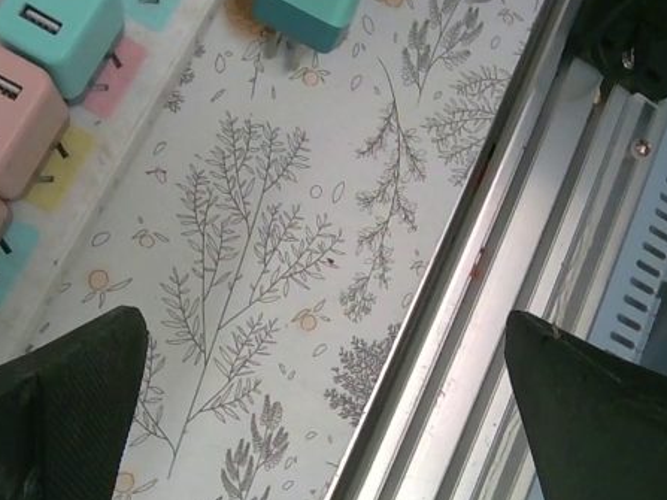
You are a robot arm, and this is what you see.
Q1. In this photo, does the spot at pixel [327, 5] lie less than 43 cm from the point the shot was taken from?
A1. Yep.

Q2. Depth reading at the spot at pixel [520, 347] (centimetres)?
A2. 13.6

Q3. I'd like the distance from the camera to the spot at pixel [546, 67]. (in centimetres)
A3. 32.6

Q4. Give me the depth of the spot at pixel [102, 363]. (in centimetres)
A4. 11.9

Q5. So is the spot at pixel [457, 327] further from the camera than 50 cm, would you say?
A5. Nope.

